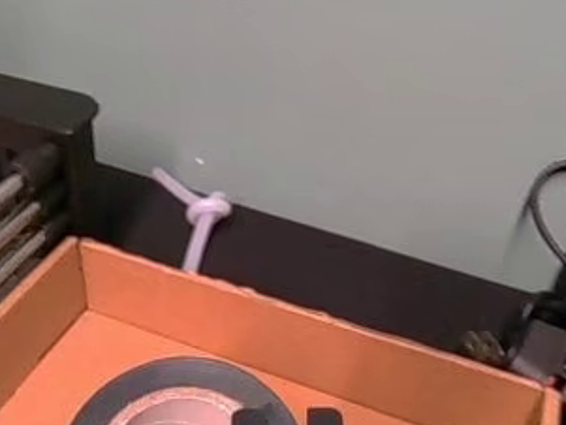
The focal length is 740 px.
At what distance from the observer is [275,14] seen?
344 mm

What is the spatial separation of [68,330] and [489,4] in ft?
0.739

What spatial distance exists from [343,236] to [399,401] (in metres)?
0.117

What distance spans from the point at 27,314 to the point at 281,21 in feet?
0.567

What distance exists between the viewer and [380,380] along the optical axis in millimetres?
287

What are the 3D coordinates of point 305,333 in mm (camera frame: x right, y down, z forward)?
(9, 47, 290)

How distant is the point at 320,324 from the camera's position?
284 mm

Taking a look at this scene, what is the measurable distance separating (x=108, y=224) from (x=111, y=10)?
11.2 centimetres

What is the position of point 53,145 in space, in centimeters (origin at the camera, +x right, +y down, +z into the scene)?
(-9.2, -2.7, 29.5)

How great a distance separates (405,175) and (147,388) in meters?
0.207

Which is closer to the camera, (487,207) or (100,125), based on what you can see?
(487,207)

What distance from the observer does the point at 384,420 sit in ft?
0.962

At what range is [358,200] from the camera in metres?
0.382

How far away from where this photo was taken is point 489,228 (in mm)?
359

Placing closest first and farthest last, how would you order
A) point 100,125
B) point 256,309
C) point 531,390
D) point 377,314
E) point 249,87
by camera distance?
point 531,390 < point 256,309 < point 377,314 < point 249,87 < point 100,125

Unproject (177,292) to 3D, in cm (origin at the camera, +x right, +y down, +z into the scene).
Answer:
(-4.4, 3.3, 30.6)

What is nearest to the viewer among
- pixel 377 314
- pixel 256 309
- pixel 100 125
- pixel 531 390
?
pixel 531 390

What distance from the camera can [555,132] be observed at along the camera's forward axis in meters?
0.320

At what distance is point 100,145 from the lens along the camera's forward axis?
437 millimetres

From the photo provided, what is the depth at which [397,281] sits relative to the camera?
36.2 centimetres

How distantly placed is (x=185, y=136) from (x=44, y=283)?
13.8cm

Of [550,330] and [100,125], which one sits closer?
[550,330]

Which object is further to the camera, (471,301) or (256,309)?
(471,301)
